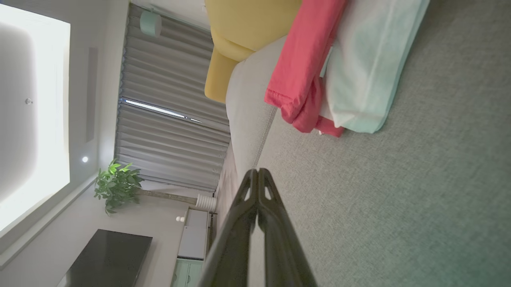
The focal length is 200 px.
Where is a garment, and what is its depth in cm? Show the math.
Location: (339, 67)
Edges: (333, 45), (402, 70)
Size in the image = sqrt((402 - 333)**2 + (70 - 45)**2) = 73 px
True size ~ 5.6 cm
Depth = focal length * true size / size in the image = 200 * 5.6 / 73 = 15.3 cm
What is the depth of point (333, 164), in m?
0.182
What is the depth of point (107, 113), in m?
3.338
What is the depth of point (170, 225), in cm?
314.0
